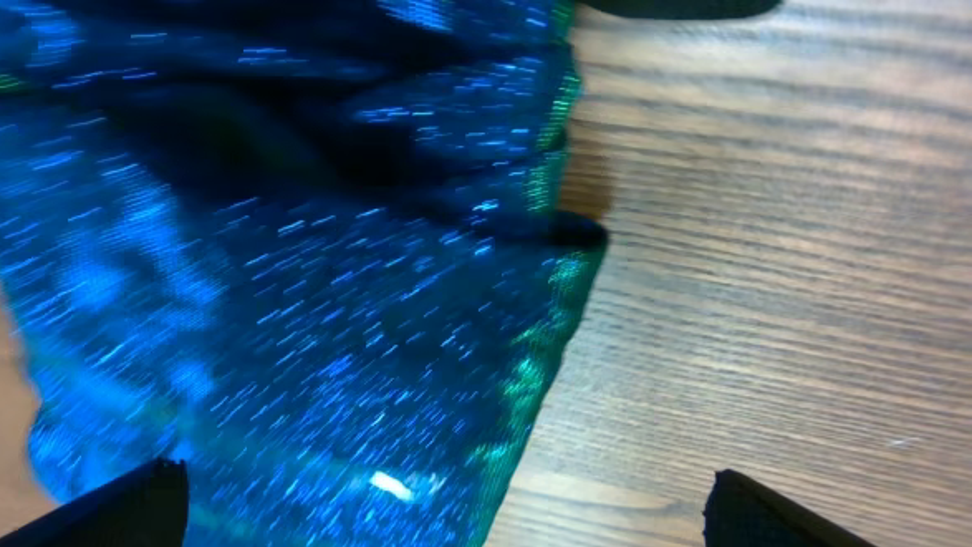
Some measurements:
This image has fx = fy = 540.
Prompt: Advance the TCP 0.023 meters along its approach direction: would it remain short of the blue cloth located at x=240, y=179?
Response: yes

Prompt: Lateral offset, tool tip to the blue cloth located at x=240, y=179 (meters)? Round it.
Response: left by 0.05 meters

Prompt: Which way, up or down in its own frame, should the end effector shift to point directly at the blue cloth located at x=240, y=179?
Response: up

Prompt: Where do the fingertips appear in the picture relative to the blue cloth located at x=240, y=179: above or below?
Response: below

